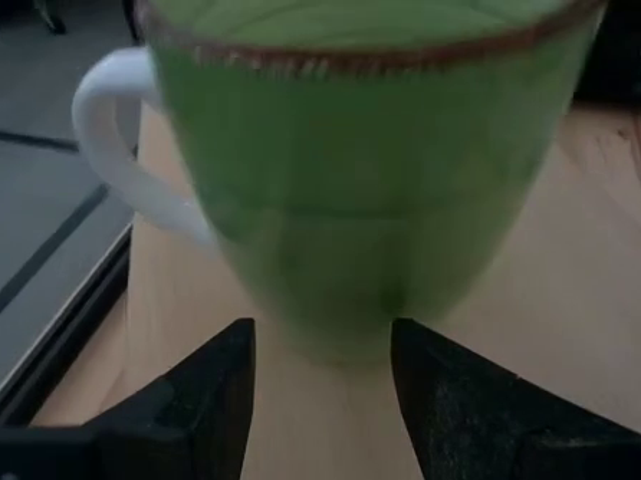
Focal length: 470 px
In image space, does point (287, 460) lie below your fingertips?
Yes.

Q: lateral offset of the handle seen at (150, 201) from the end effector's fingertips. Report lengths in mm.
Left by 52 millimetres.

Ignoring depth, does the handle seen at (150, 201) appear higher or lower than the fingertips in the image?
Higher.

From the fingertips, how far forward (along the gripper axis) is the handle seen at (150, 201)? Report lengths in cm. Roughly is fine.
~4 centimetres.

